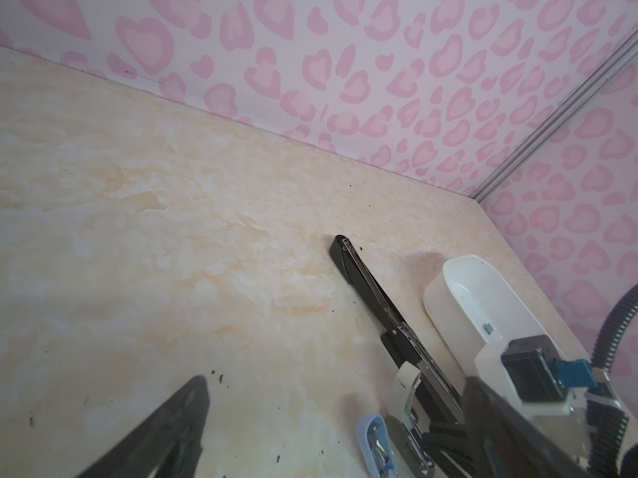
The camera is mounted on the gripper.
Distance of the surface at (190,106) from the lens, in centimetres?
49.3 centimetres
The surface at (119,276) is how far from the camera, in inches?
10.2 inches
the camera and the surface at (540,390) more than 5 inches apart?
Yes
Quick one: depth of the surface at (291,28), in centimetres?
44.1 centimetres
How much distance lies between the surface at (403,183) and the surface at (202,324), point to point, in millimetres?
549 millimetres
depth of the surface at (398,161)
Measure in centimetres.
69.4 centimetres
